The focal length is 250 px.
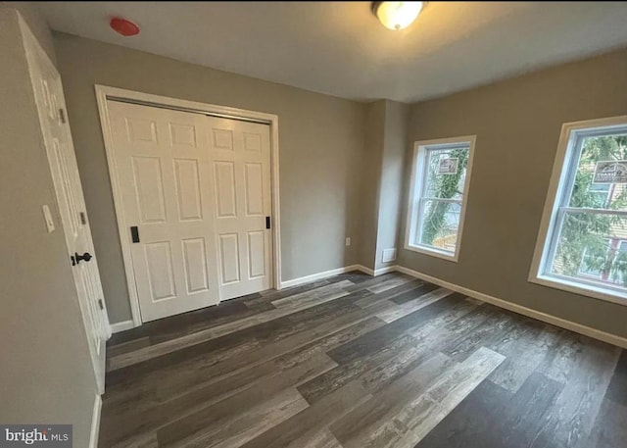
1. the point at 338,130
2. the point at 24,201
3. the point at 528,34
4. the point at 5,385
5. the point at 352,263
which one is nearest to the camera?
the point at 528,34

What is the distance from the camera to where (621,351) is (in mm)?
1921

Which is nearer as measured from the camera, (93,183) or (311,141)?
(93,183)

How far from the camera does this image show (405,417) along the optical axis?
1.40 meters

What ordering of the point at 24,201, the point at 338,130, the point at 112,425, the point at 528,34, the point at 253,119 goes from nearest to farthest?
the point at 528,34 → the point at 24,201 → the point at 112,425 → the point at 253,119 → the point at 338,130

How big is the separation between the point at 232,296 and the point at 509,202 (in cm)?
303

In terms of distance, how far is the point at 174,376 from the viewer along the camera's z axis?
1.68m

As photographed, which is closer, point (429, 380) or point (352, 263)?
point (429, 380)

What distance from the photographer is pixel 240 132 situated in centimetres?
247

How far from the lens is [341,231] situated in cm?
338

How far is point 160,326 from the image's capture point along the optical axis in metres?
2.22

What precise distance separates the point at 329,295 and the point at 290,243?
0.76 metres

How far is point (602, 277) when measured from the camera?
211 cm

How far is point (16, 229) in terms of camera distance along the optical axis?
91cm

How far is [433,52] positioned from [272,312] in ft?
8.16

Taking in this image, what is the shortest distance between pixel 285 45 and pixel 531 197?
2696 mm

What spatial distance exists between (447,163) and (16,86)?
11.4 ft

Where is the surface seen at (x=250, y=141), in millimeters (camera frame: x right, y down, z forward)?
(-649, -845, 2535)

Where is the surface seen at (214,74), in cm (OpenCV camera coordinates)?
(-89, -134, 220)

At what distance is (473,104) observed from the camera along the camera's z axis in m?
2.60

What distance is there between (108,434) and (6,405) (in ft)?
2.40

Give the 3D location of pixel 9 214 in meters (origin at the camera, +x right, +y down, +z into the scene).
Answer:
(-1.11, -0.04, 0.90)

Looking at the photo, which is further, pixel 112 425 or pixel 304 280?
pixel 304 280
